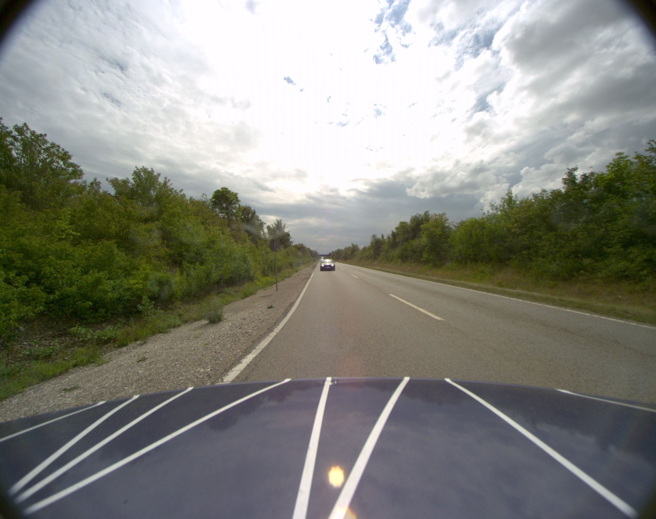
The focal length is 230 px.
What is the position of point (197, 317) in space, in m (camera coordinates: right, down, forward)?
(-4.29, 1.80, 7.50)

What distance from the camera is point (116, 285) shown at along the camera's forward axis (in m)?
6.52

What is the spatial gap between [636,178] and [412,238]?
21562 mm

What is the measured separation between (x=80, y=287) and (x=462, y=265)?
2087 centimetres

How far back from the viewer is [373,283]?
1424 centimetres

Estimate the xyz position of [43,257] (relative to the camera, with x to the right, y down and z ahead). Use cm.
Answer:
(-673, -11, 543)

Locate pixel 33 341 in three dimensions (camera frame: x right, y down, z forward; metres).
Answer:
(-5.65, 1.52, 4.40)

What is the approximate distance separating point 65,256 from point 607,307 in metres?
15.0

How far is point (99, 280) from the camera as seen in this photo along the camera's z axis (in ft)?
19.2

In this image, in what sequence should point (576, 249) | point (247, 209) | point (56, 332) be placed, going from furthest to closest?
1. point (247, 209)
2. point (576, 249)
3. point (56, 332)

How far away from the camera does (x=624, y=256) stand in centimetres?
866

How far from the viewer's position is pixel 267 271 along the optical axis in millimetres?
19616

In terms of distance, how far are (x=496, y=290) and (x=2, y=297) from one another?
48.0 feet

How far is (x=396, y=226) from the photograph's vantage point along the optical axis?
133ft

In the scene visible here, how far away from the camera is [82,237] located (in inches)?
300

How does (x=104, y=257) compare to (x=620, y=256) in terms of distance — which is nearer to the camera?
(x=104, y=257)

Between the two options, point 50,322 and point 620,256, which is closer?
point 50,322

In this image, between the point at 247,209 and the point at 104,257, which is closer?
the point at 104,257

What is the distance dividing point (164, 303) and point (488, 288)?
14.7 m

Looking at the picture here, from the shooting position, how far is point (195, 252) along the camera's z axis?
10.9 meters

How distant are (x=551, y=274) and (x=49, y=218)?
19033 millimetres

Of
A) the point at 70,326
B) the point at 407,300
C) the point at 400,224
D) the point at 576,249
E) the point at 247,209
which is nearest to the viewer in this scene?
the point at 70,326

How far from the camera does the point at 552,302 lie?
755 cm
